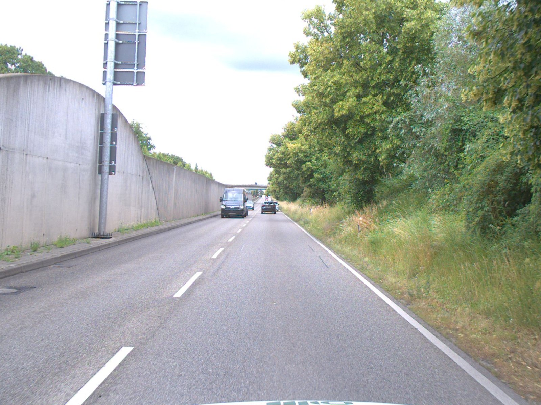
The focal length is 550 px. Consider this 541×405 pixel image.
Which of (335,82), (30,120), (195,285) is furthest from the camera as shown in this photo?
(335,82)

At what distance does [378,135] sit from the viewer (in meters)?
21.3

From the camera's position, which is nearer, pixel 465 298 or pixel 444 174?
pixel 465 298

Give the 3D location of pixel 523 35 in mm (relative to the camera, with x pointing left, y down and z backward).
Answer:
(-2293, -1441, -4885)

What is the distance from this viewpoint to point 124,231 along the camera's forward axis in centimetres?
2134

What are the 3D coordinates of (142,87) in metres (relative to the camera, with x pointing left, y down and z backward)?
(4.44, -3.80, -18.95)

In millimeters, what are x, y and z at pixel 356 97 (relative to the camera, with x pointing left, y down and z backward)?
(-3451, -3999, -21745)

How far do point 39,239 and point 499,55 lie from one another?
483 inches

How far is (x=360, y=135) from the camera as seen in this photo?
21494mm

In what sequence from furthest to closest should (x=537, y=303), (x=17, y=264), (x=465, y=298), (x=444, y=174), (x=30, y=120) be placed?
1. (x=444, y=174)
2. (x=30, y=120)
3. (x=17, y=264)
4. (x=465, y=298)
5. (x=537, y=303)

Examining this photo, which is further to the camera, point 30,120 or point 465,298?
point 30,120

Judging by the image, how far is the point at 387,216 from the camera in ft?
58.1

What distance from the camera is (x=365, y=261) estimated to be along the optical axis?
13.7 metres

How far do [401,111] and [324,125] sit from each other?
3190mm

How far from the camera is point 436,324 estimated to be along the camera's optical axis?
6.97 metres

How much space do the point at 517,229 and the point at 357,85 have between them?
1372 centimetres

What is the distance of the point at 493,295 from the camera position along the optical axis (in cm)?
782

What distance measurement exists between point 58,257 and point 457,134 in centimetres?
1111

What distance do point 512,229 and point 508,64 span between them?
4.49m

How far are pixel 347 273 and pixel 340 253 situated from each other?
4.49 meters

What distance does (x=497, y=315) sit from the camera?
23.3ft

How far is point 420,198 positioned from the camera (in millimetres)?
17136

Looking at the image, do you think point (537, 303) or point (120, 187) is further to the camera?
point (120, 187)
